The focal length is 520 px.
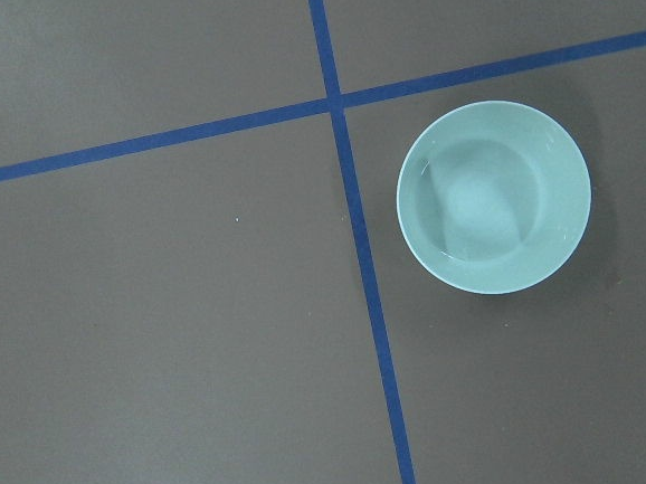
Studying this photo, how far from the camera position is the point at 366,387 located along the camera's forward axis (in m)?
0.378

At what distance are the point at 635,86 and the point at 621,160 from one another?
0.051 meters

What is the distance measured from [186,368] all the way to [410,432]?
172mm

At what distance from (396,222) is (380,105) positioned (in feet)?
0.274

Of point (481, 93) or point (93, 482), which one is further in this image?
point (93, 482)

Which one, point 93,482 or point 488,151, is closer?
point 488,151

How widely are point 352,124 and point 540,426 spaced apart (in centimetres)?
25.7

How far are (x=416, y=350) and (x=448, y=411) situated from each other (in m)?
0.051

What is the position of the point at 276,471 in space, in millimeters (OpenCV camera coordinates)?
(-35, 171, 385)

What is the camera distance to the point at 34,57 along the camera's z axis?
378 mm

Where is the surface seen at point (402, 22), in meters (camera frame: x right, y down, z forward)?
(0.056, -0.152, 0.362)

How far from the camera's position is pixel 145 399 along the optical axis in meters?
0.388

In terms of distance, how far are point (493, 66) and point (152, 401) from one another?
0.346 metres

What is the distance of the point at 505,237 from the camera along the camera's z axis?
36.4cm

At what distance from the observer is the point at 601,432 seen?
0.370 meters

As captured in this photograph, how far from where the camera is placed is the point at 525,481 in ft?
1.230

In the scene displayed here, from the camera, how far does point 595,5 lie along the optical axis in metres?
0.354

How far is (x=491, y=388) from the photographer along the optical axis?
0.373m

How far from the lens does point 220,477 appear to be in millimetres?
388

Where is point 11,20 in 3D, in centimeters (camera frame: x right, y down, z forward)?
(-22.4, -15.9, 37.8)
